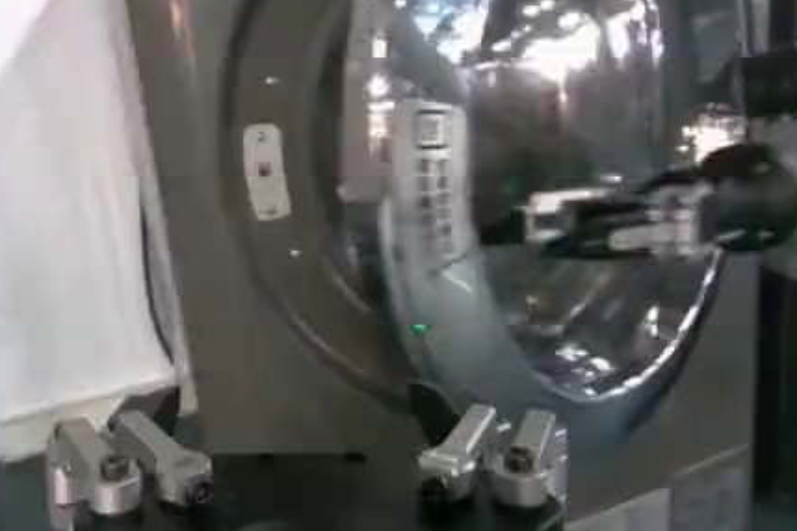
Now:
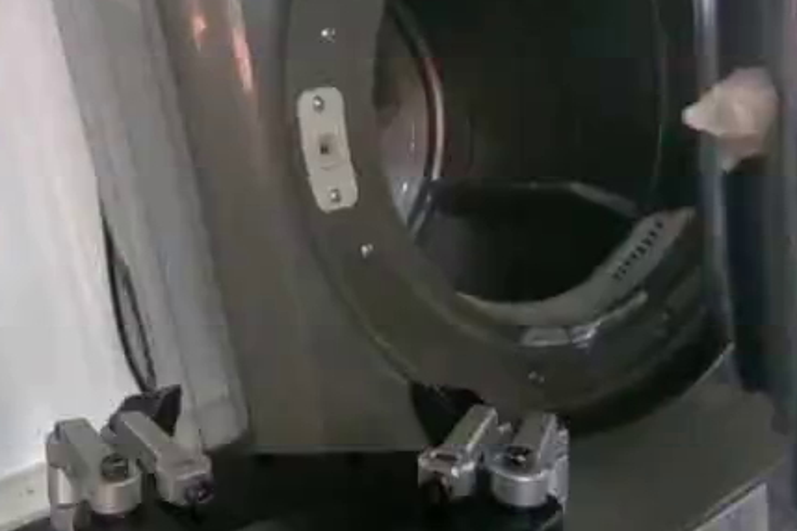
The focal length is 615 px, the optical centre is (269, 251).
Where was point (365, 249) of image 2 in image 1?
[294, 253]
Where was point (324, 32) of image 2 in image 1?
[268, 80]
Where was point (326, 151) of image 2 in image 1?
[264, 174]
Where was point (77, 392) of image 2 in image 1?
[110, 343]
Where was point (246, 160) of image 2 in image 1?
[196, 177]
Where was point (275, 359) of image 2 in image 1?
[215, 331]
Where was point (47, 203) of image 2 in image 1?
[95, 177]
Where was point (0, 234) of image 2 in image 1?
[54, 202]
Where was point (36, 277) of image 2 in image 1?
[81, 241]
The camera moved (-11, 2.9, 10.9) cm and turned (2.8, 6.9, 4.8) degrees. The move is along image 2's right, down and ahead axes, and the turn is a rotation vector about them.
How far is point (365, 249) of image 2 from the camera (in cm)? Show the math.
Same point in image 1: (294, 253)
Lens distortion: small
Corrected for the turn = (294, 253) rotated by (-2.8, -6.9, -4.8) degrees = (221, 284)
Parallax in x = 221 - 365 = -144 px
Pixels from centre = 221 - 269 = -48 px
Depth = (focal length * move right - pixels from centre * move ahead) / parallax = (615 * (-11) - (-48) * 10.9) / (-144) = (-6765 - (-523.2)) / (-144) = -6241.8 / (-144) = 43.3 cm
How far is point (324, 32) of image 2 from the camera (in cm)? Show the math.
Same point in image 1: (268, 80)
Lens distortion: small
Corrected for the turn = (268, 80) rotated by (-2.8, -6.9, -4.8) degrees = (181, 114)
Parallax in x = 181 - 324 = -143 px
Pixels from centre = 181 - 269 = -88 px
Depth = (focal length * move right - pixels from centre * move ahead) / parallax = (615 * (-11) - (-88) * 10.9) / (-143) = (-6765 - (-959.2)) / (-143) = -5805.8 / (-143) = 40.6 cm
